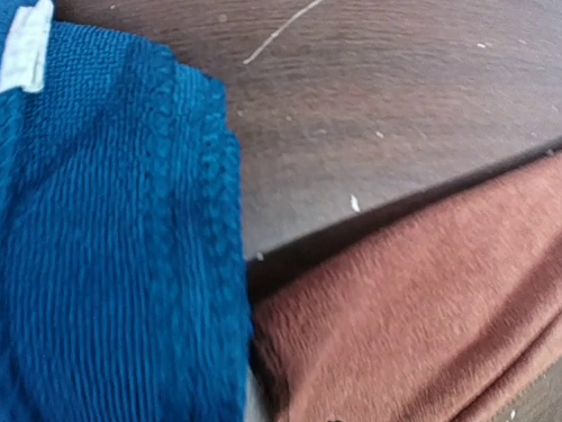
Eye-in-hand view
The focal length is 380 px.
the royal blue towel at (68,254) distance from lens: 5 cm
point (148,181) z distance from camera: 7 cm
point (431,373) range from camera: 14 cm
Euclidean distance point (148,181) to the royal blue towel at (68,254): 2 cm
point (234,329) camera depth: 6 cm
point (350,179) depth from viewpoint: 12 cm
